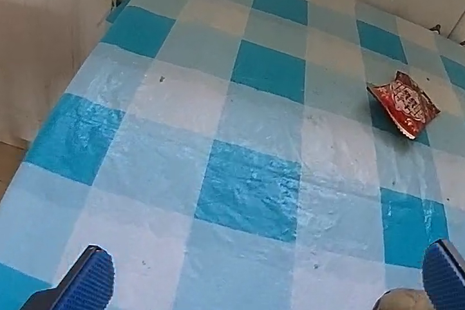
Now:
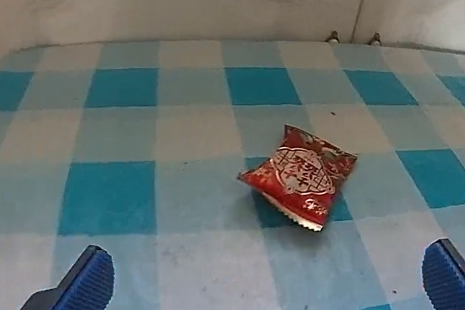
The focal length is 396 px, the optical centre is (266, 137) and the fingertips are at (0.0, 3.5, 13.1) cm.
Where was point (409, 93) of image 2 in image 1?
out of view
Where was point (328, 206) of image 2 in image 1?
[419, 129]
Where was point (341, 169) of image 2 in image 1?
[429, 113]
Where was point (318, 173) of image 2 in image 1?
[417, 106]
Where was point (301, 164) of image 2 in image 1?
[407, 96]
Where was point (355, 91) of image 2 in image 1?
[445, 71]
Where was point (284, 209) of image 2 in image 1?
[392, 117]
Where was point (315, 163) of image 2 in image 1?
[416, 99]
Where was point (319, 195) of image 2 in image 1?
[415, 119]
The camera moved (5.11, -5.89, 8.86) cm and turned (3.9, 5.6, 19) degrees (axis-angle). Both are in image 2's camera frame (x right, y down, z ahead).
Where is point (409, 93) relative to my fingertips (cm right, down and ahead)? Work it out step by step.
Same point in image 1: out of view, so can't triangulate
Estimated depth: about 34.9 cm
Right of the camera: about 13.2 cm
Down from the camera: about -4.2 cm
From the fingertips = (right, down, depth) - fingertips = (13.2, -4.2, 34.9) - (0.0, 3.5, 13.1) = (13.2, -7.7, 21.8) cm
If I closed now, would that point be between the fingertips? no
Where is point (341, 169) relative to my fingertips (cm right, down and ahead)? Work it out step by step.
Same point in image 1: (429, 113)
Lens distortion: too large to triangulate
Estimated depth: about 24.8 cm
Right of the camera = (x - centre x) * depth / focal length = (341 - 266) * 24.8 / 396 = 4.7 cm
Down from the camera = (y - centre y) * depth / focal length = (169 - 137) * 24.8 / 396 = 2.0 cm
From the fingertips = (right, down, depth) - fingertips = (4.7, 2.0, 24.8) - (0.0, 3.5, 13.1) = (4.7, -1.5, 11.7) cm
If I closed now, would that point be between the fingertips? no
